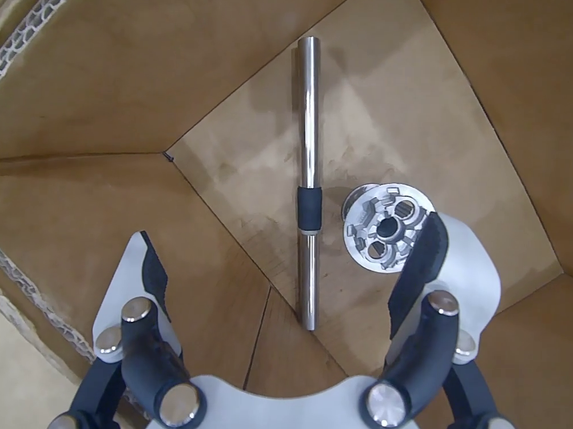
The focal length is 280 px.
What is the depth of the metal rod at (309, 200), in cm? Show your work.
Real size ≈ 27.4 cm
Edge pixels: (309, 36), (309, 329)
Apparent size = 329 − 36 = 293 px
Depth = focal length × real size / apparent size = 280 × 27.4 / 293 = 26.2 cm
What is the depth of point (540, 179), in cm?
23.7
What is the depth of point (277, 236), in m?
0.286
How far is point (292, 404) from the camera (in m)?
0.064
